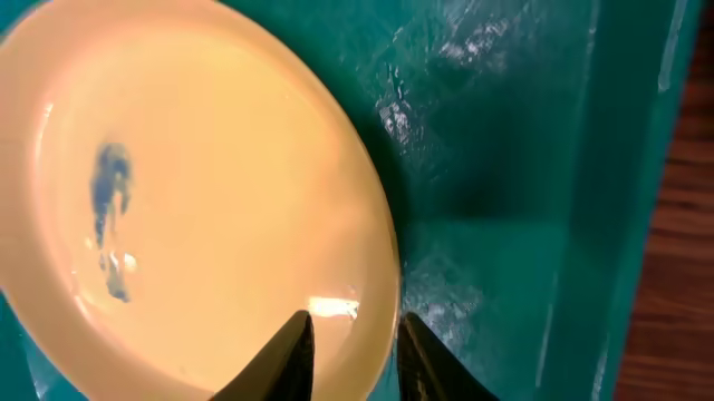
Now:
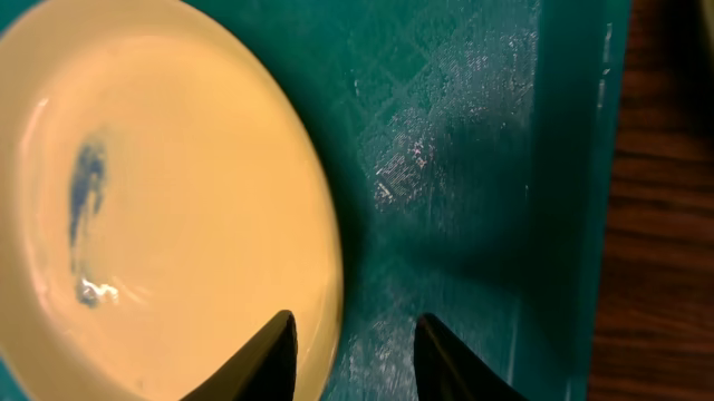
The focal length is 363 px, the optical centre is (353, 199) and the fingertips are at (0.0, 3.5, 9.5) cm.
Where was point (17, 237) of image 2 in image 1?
[39, 240]
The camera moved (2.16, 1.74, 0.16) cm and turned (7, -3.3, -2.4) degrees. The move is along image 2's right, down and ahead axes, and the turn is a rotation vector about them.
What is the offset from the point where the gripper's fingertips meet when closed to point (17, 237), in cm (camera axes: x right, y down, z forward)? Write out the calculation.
Same point in image 1: (39, 240)
Lens distortion: small
Corrected for the turn = (39, 240) rotated by (-7, 3.3, 2.4) degrees = (66, 270)
Disparity in x = 66 - 17 = 49 px
Pixels from centre = 66 - 353 = -287 px
Depth = (focal length · move right - pixels from centre · move ahead) / disparity = (363 · 2.16 - (-287) · 0.16) / 49 = (784.08 - (-45.92)) / 49 = 830 / 49 = 16.9 cm
Right of the camera ≈ -15.9 cm
Down from the camera ≈ 1.8 cm
Offset = (right, down, depth) - fingertips = (-15.9, 1.8, 16.9) - (0.0, 3.5, 9.5) = (-15.9, -1.7, 7.4) cm
If I closed now, would that point be between the fingertips? no
